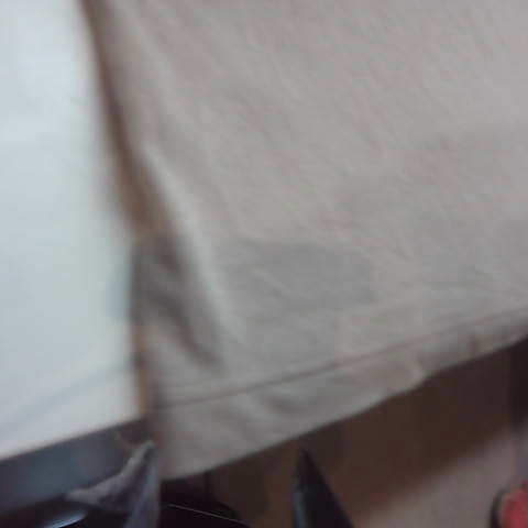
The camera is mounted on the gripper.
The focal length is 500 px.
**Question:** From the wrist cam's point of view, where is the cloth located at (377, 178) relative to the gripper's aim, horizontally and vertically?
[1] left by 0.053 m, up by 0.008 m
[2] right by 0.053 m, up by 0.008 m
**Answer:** [2] right by 0.053 m, up by 0.008 m

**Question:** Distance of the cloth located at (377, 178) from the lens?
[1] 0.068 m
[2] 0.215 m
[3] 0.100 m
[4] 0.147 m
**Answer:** [2] 0.215 m

